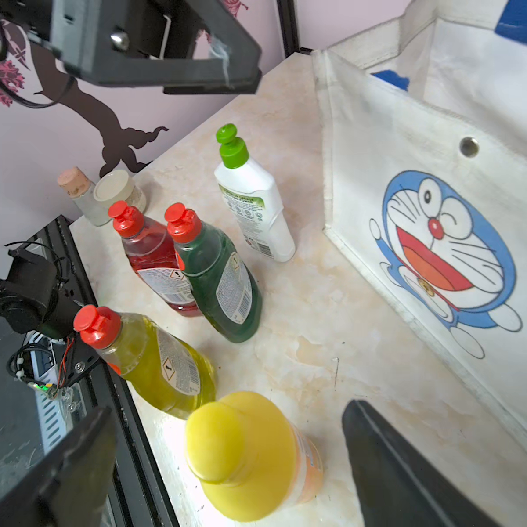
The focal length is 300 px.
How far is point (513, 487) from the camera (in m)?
0.251
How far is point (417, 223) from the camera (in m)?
0.245
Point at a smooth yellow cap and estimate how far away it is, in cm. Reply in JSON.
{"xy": [213, 425], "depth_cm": 12.4}
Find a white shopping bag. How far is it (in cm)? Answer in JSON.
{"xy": [514, 262], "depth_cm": 17.7}
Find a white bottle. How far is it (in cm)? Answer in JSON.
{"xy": [248, 183], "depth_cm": 33.7}
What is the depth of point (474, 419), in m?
0.281
